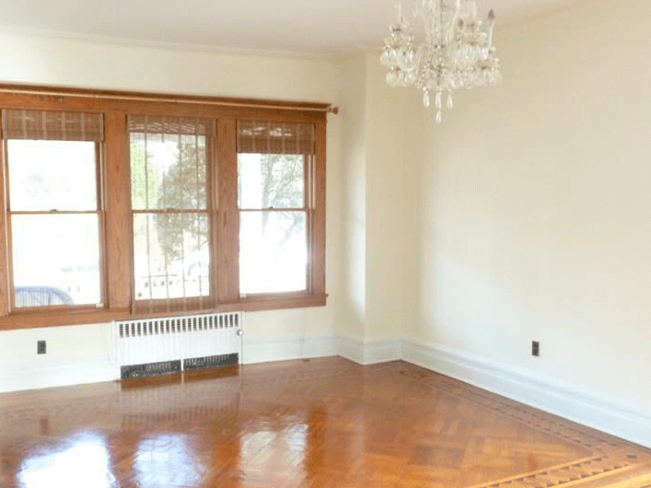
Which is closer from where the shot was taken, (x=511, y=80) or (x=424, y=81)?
(x=424, y=81)

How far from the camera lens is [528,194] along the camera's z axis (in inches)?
213

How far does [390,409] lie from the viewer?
17.3 feet

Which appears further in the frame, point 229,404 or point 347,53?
point 347,53

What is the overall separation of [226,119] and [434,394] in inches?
117

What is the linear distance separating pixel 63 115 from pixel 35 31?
653 millimetres

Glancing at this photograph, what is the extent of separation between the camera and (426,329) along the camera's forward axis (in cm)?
659

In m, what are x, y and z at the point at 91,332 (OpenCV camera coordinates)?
(-1.97, 0.75, 5.98)

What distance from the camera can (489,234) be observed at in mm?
5812

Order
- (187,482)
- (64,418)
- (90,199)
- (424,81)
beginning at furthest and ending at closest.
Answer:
(90,199) → (64,418) → (187,482) → (424,81)

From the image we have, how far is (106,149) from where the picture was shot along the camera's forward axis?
19.5 feet

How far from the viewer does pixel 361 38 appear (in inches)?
232

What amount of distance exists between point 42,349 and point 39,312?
0.31 meters

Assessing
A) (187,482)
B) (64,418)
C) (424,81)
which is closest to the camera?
(424,81)

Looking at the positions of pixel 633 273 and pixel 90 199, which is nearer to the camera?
pixel 633 273

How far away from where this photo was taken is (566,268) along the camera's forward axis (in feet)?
16.6

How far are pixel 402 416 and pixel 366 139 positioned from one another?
259 cm

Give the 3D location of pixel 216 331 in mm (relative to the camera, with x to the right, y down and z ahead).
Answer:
(-982, 787, 6441)

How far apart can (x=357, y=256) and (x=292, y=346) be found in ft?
3.51

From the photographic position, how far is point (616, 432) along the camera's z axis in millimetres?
4694

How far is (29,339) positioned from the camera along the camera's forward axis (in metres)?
5.73

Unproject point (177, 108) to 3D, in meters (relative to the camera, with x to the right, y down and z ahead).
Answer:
(-1.27, -1.16, 6.17)

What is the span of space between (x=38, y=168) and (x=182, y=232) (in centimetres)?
128
